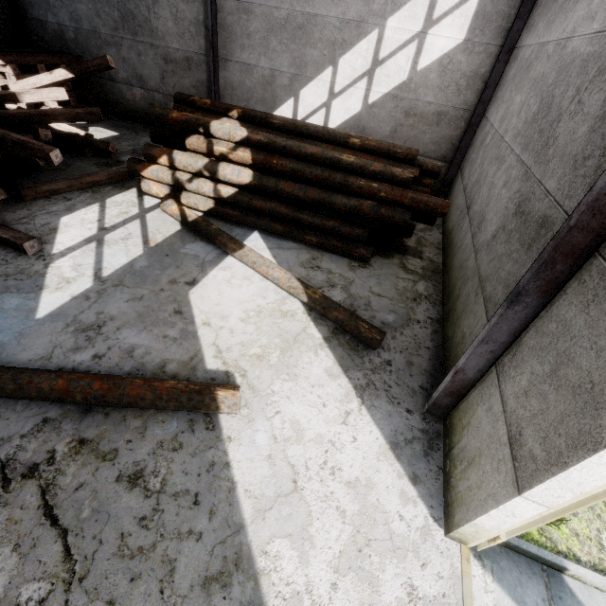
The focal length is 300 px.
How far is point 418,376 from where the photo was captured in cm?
431

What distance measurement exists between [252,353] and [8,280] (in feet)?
12.8

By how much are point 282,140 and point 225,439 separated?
5.49 m

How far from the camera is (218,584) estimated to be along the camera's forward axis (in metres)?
2.43

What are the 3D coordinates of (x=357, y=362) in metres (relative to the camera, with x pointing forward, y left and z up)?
(4.35, -0.78, -0.85)

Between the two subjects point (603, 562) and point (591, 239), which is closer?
point (591, 239)

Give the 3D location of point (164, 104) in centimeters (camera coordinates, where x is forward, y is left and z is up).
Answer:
(1083, 496, 709)

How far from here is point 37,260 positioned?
500 cm

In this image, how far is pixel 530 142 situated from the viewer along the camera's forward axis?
13.5ft

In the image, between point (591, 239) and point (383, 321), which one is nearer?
point (591, 239)

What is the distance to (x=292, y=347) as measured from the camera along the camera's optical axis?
4.37m

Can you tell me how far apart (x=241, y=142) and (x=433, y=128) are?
5719mm

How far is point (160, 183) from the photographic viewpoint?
688 centimetres

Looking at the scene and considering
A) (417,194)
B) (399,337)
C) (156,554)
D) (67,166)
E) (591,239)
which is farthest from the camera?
(67,166)

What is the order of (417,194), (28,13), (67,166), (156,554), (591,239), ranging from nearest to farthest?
(591,239) < (156,554) < (417,194) < (67,166) < (28,13)

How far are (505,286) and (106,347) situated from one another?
4.92 m

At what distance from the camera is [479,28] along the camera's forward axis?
7.17 meters

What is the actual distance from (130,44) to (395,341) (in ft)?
41.8

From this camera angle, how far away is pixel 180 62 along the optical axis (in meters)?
9.81

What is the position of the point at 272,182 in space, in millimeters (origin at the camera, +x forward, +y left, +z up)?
(6164, 626, 2456)

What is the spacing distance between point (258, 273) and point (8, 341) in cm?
354

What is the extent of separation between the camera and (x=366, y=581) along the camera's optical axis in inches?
101

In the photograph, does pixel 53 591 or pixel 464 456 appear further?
pixel 464 456
